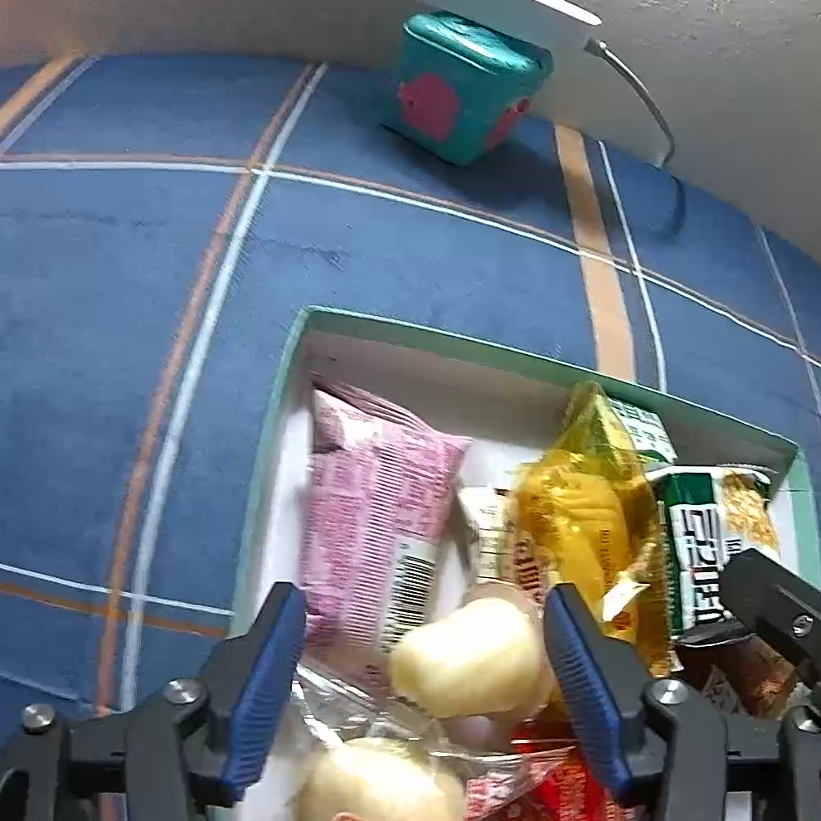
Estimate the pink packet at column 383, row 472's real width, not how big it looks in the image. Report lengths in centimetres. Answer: 4.3 centimetres
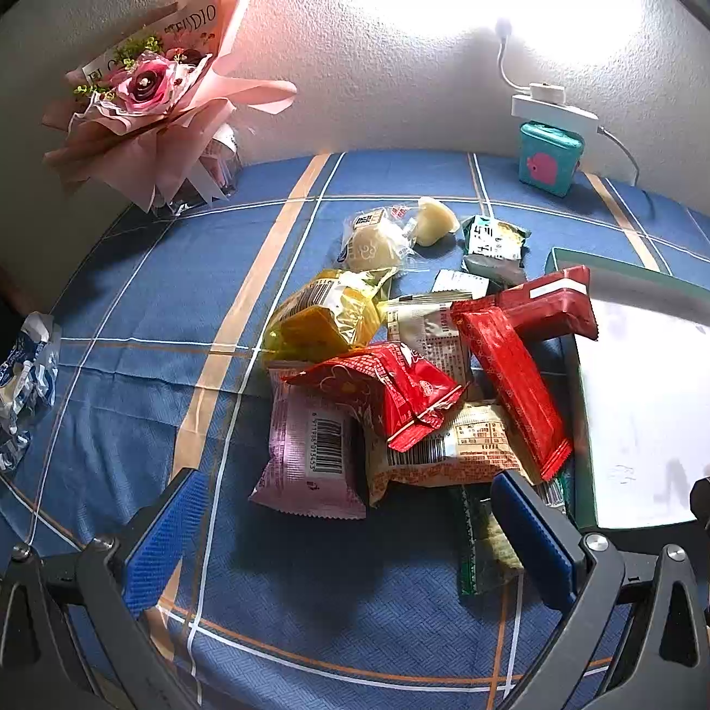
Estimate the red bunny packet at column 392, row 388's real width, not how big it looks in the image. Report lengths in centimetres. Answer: 6.5 centimetres
